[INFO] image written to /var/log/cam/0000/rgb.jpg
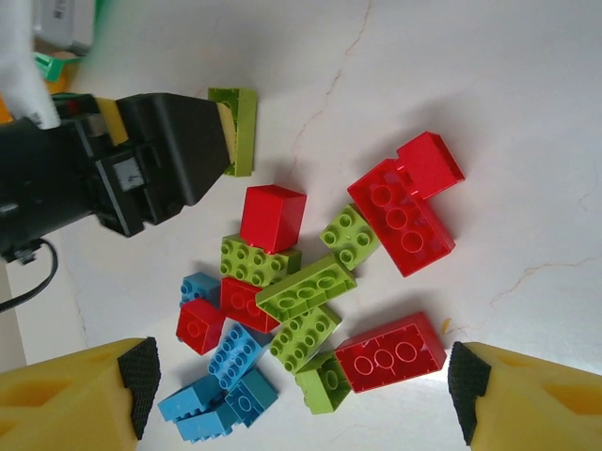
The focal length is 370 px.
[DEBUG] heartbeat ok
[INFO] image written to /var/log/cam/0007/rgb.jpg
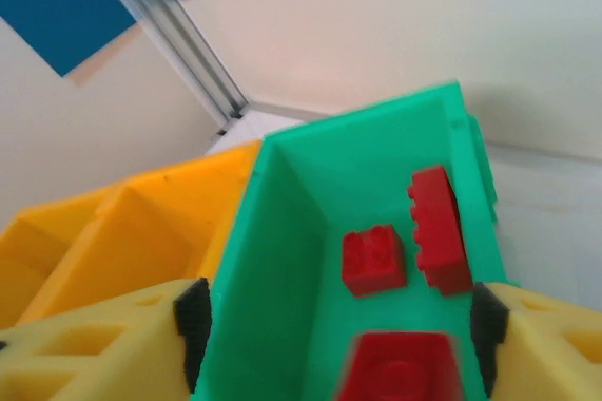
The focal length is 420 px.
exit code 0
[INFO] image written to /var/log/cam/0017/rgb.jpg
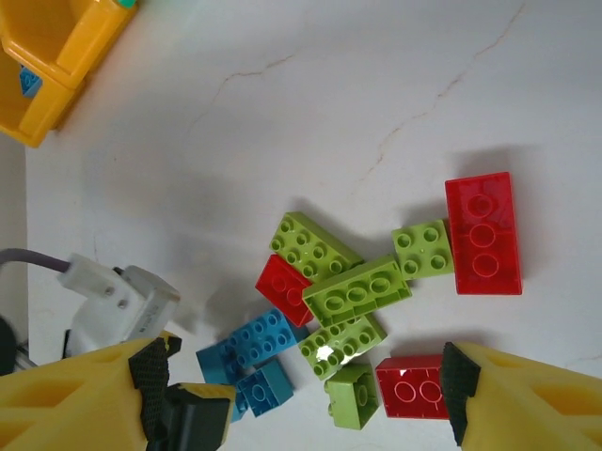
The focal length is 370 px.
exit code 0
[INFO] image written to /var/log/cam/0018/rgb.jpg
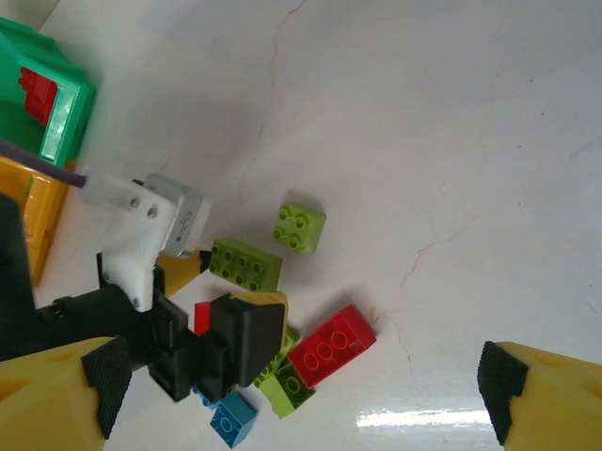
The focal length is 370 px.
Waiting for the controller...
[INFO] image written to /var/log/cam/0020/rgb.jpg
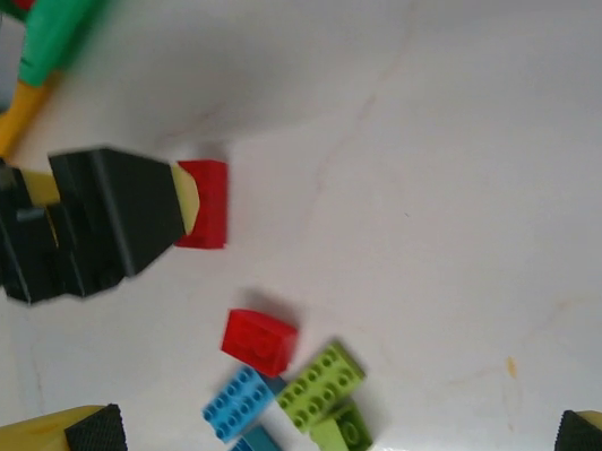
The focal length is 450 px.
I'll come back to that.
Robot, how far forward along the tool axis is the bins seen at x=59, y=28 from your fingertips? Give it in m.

Roughly 0.335 m

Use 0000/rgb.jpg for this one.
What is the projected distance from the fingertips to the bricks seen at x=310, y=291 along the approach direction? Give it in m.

Roughly 0.141 m

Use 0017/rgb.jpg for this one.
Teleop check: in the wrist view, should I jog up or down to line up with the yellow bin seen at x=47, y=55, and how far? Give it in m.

Up 0.059 m

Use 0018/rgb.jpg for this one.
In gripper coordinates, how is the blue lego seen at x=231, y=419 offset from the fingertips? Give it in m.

Left 0.064 m, down 0.233 m, forward 0.148 m

